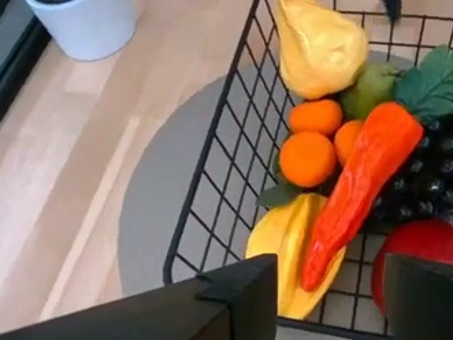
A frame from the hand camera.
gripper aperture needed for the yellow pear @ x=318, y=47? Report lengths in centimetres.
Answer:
about 8cm
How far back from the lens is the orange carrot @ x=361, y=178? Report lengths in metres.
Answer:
about 0.30m
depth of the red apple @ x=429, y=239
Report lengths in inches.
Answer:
about 11in
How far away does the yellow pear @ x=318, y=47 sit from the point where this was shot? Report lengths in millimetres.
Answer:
about 346mm
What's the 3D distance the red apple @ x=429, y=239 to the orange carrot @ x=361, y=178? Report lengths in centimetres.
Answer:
about 6cm
